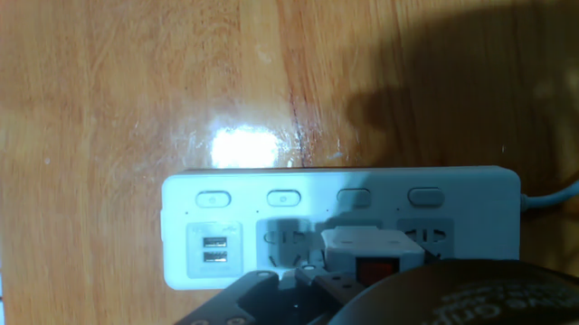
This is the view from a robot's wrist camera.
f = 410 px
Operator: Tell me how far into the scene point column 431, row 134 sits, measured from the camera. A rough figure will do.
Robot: 27 centimetres
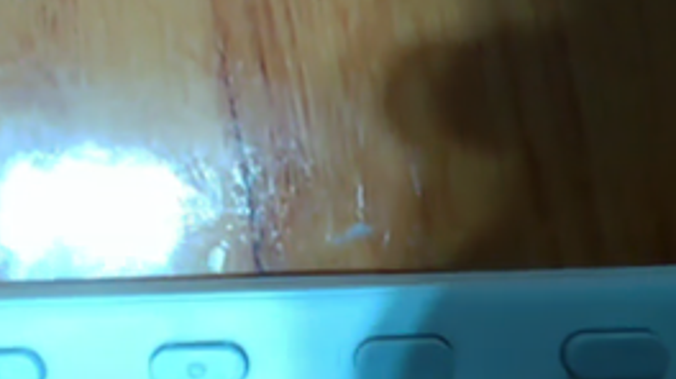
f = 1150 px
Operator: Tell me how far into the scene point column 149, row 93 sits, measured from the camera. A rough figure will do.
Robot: 26 centimetres
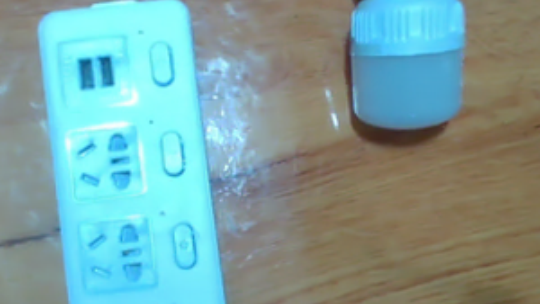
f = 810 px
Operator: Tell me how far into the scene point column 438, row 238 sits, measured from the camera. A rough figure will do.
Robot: 41 centimetres
